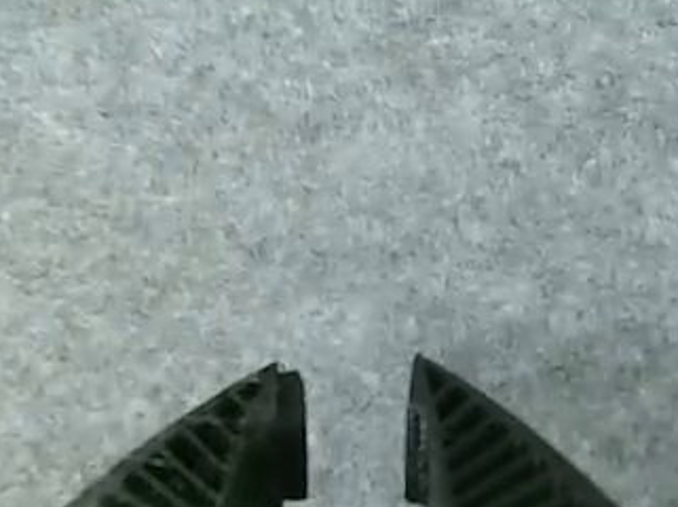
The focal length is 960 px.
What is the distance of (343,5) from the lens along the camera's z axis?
0.178 m

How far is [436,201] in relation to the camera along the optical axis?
16.3 centimetres

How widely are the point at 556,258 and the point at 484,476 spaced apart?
0.057 metres

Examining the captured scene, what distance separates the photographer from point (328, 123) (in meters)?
0.171

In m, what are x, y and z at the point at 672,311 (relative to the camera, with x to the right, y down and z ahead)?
(0.053, 0.009, 0.150)

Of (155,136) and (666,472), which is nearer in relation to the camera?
(666,472)

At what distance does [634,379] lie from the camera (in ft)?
0.482

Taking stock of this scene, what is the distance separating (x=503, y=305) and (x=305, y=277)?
34mm

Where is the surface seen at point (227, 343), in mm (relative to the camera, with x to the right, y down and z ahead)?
(-19, 15, 161)

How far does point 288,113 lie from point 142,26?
0.113 ft

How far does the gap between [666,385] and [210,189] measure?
8.3 centimetres

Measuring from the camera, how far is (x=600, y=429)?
0.146m

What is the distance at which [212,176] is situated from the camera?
0.562 feet

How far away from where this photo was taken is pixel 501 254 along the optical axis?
6.23 inches

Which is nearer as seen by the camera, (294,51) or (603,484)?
(603,484)

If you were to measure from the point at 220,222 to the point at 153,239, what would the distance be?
1.2cm

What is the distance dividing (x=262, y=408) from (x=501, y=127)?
71mm

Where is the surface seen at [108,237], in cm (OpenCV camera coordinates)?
(-4.1, -0.3, 17.1)

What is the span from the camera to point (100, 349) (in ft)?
0.540

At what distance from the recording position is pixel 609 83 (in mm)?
166
